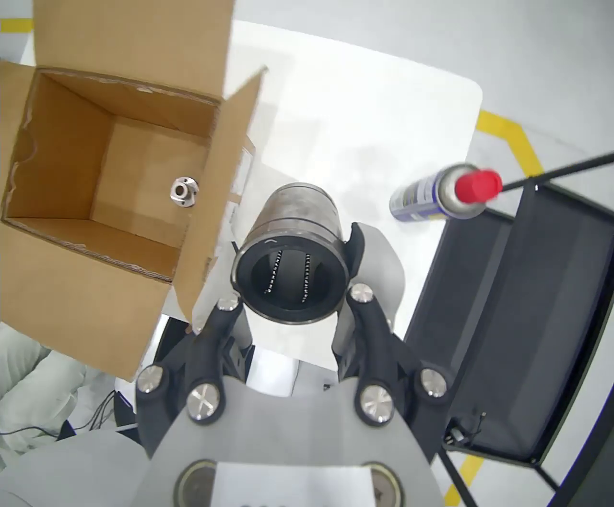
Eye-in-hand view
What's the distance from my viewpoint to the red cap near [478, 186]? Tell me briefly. Maybe 8.8 in.
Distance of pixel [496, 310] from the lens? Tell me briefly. Pixel [496, 310] sits about 23.8 in away.
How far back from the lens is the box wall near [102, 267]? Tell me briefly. The camera is 11.4 in from the box wall near [102, 267].
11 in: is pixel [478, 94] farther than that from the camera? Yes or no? yes
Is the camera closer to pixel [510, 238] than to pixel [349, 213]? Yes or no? no
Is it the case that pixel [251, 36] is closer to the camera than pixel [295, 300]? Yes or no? no
